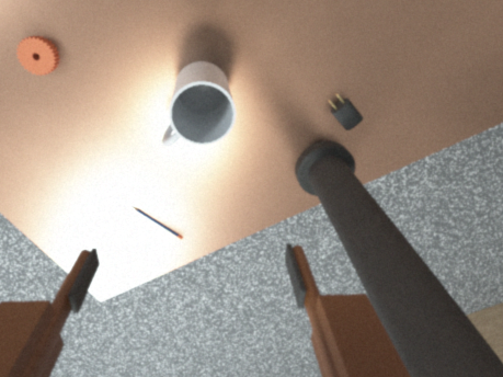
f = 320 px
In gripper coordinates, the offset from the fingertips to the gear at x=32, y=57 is 8.3in left, 1.5in up and 12.3in forward.
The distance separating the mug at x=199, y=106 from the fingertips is 13.3in.
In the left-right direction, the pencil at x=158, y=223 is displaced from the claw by 3.4in left.
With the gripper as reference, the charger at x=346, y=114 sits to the right.
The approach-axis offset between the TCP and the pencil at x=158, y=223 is 13.5in.
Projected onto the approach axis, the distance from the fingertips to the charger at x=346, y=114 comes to 13.0in.
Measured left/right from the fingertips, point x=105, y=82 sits 5.3in left.
